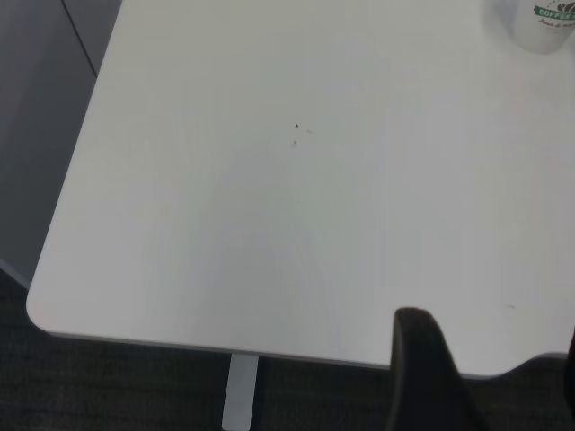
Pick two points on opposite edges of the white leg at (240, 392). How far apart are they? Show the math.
Real span ≈ 6.2 cm
Endpoints: (226, 391), (254, 394)
Apparent span = √((254 − 226)² + (394 − 391)²) = 28 px
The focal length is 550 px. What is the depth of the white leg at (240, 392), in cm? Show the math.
Depth = focal length × real span / apparent span = 550 × 6.2 / 28 = 121.8 cm
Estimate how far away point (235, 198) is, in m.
0.530
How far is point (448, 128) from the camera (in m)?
0.561
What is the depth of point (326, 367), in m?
1.264
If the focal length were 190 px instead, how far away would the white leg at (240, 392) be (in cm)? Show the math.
Depth = focal length × real span / apparent span = 190 × 6.2 / 28 = 42.1 cm
